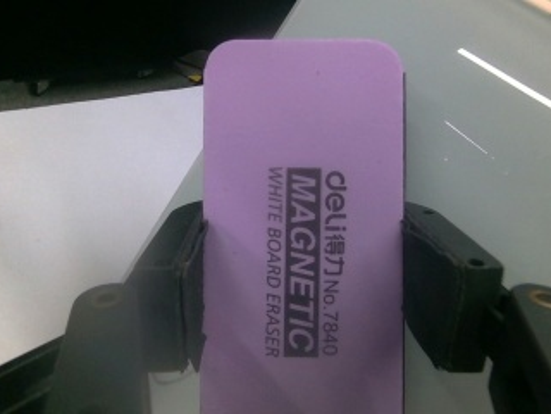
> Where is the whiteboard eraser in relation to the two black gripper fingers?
Between the two fingers.
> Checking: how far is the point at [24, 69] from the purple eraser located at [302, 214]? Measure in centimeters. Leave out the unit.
144.3
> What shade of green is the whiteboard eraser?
It isn't green; it's light purple.
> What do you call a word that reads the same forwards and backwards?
A palindrome.
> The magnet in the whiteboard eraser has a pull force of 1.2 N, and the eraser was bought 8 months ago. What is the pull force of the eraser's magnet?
1.2 N
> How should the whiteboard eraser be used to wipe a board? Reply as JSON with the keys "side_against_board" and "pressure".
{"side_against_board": "the wiping side, not the printed side", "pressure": "light and even"}
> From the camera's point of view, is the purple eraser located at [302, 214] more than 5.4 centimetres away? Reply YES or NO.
YES
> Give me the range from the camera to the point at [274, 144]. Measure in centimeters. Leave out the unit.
8.1
